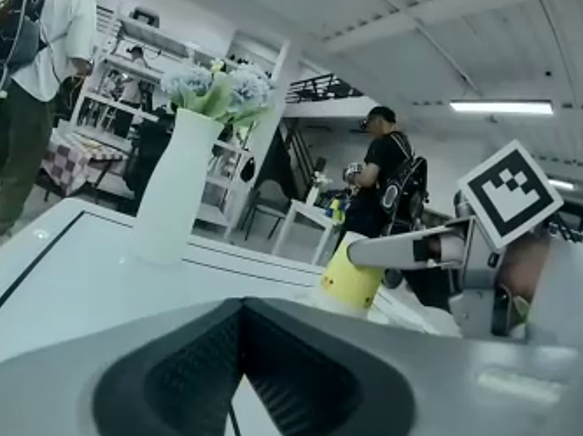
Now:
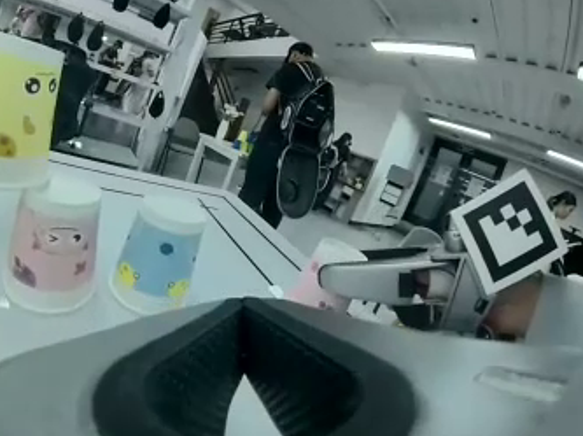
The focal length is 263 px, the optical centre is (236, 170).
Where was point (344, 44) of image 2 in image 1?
[420, 103]
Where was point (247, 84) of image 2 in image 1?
[321, 143]
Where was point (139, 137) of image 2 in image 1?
[226, 197]
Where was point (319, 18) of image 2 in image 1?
[397, 81]
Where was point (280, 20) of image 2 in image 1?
[357, 82]
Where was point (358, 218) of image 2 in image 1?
hidden
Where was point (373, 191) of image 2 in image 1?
hidden
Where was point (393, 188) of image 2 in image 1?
hidden
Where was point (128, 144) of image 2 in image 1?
[216, 203]
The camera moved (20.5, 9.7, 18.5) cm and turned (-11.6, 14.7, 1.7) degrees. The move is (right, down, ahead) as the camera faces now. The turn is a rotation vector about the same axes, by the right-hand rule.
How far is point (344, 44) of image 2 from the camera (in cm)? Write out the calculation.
Same point in image 1: (420, 103)
Lens distortion: too large to triangulate
Estimated depth ≈ 413.3 cm
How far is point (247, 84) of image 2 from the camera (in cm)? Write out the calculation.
Same point in image 1: (321, 143)
Lens distortion: small
Without the rotation = (321, 143) rotated by (11.6, -14.7, -1.7) degrees = (251, 88)
Disparity in x = 251 - 247 = 4 px, too small to triangulate
Estimated depth ≈ 601.0 cm
